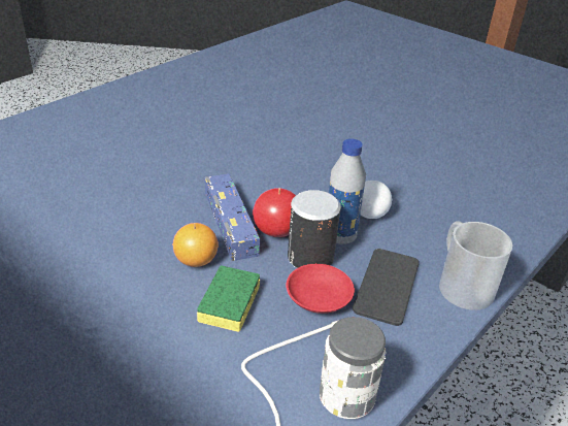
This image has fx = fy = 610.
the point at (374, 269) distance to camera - 957 millimeters
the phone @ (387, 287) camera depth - 927 millimeters
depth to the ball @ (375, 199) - 1031 millimeters
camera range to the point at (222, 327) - 853 millimeters
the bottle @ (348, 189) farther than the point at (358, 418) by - 198 millimeters
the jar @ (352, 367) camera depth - 693 millimeters
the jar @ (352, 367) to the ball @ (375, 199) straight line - 398 millimeters
